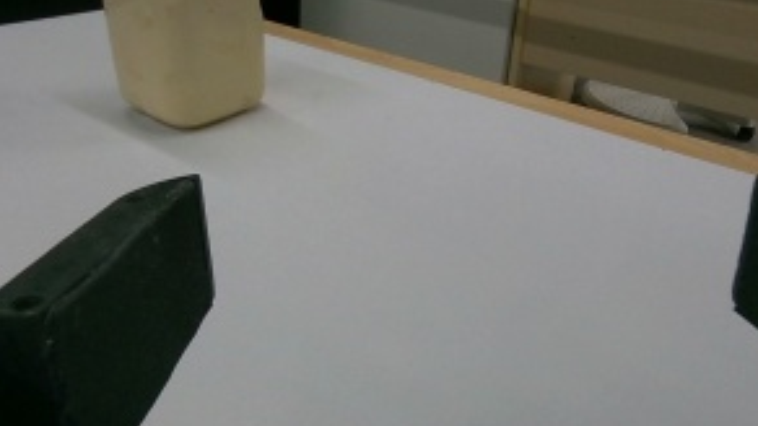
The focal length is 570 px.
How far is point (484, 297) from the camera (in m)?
0.25
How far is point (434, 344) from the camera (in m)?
0.22
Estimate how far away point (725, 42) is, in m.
1.30
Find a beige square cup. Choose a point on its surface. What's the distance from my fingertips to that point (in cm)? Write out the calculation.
Where the fingertips would meet: at (466, 193), depth: about 11.2 cm
Beige square cup: at (183, 11), depth: about 33.9 cm
Forward = object depth - fingertip depth = 33.9 - 11.2 = 22.7 cm
Right of the fingertips: about -15.3 cm
Down from the fingertips: about -9.6 cm
Total distance = sqrt(forward^2 + right^2 + down^2) = sqrt(22.7^2 + (-15.3)^2 + (-9.6)^2) = 29.0 cm
